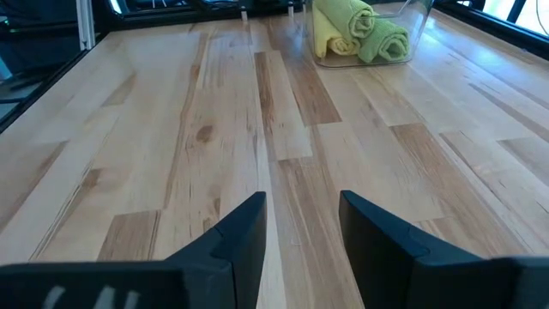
farther from lens, pixel (402, 288) or pixel (459, 218) = pixel (459, 218)
pixel (234, 73) distance to camera = 0.42 m
camera distance difference pixel (352, 91) vs pixel (373, 288) = 0.28 m
pixel (104, 50)–pixel (373, 288) distance = 0.63 m
farther from viewpoint pixel (104, 50) vs pixel (199, 100) = pixel (104, 50)
point-to-point distance pixel (402, 288)–pixel (459, 218) = 0.18 m
straight-line distance pixel (234, 73) to pixel (352, 91) = 0.18 m
